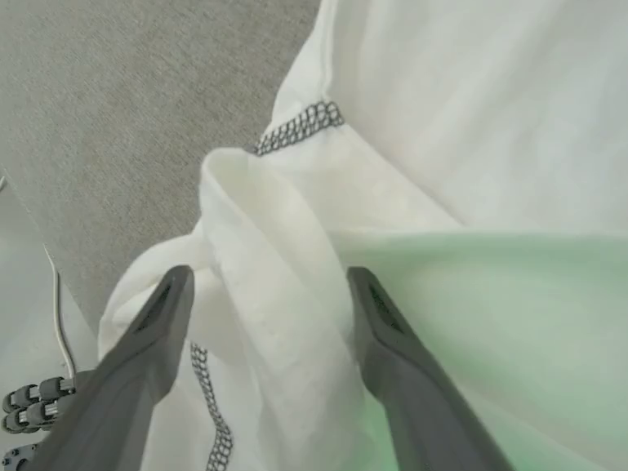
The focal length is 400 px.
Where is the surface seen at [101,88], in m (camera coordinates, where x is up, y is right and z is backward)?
(0.073, -0.105, -0.186)

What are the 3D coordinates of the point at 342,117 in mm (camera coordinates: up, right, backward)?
(36, 8, -122)

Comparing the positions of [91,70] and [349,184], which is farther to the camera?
[91,70]

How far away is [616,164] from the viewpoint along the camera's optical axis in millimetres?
99

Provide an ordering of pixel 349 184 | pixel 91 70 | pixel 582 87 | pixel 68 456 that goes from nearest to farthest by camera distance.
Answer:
1. pixel 68 456
2. pixel 582 87
3. pixel 349 184
4. pixel 91 70

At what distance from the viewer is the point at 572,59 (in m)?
0.099

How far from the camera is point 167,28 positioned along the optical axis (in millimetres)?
173

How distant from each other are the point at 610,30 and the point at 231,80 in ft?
0.393

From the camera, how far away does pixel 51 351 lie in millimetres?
736

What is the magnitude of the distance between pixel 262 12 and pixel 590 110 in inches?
4.60

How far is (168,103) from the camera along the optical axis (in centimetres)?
17.0

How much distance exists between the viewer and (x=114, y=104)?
0.597 feet

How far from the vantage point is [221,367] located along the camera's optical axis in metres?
0.134

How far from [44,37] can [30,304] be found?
2.538 ft

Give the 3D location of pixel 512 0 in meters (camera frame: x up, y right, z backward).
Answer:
(0.061, 0.051, -0.106)

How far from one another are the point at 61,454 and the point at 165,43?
17.0 centimetres

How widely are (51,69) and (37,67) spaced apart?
0.047 feet

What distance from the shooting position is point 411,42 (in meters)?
0.117

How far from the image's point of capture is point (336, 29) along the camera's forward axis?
121mm

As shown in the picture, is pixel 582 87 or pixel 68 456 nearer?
pixel 68 456

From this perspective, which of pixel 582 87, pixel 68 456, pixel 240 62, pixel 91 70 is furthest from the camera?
pixel 91 70

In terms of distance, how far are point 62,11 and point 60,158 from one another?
0.266 feet

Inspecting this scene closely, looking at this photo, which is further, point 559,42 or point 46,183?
point 46,183
